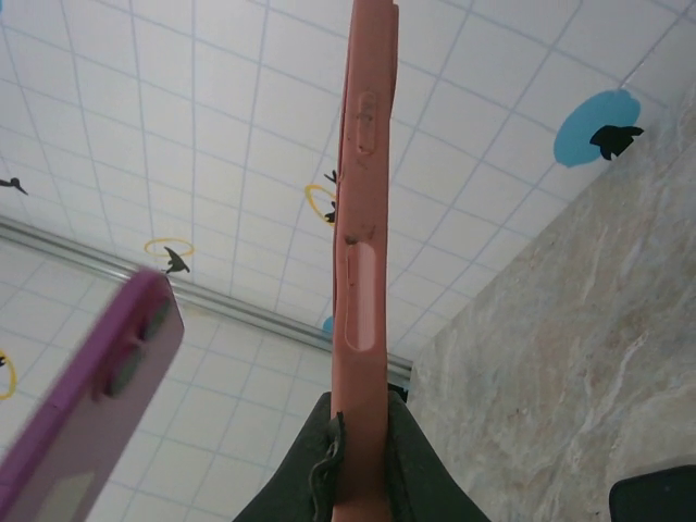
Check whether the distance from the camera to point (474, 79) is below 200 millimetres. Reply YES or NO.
NO.
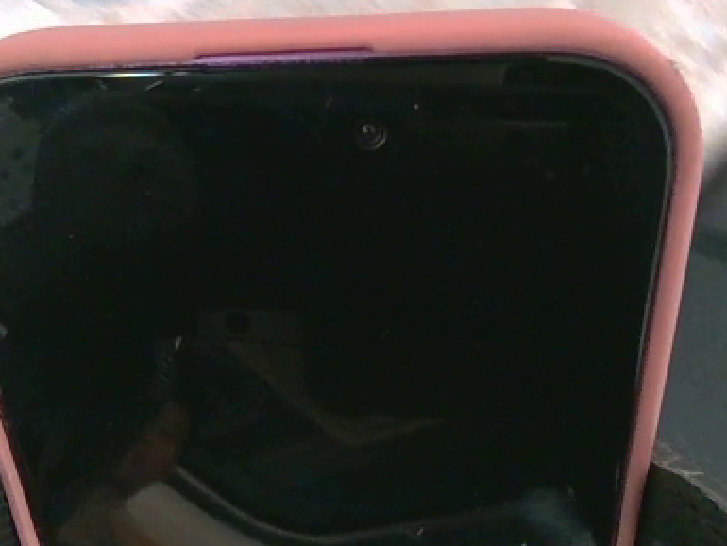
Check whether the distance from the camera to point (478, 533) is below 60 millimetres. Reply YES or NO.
NO.
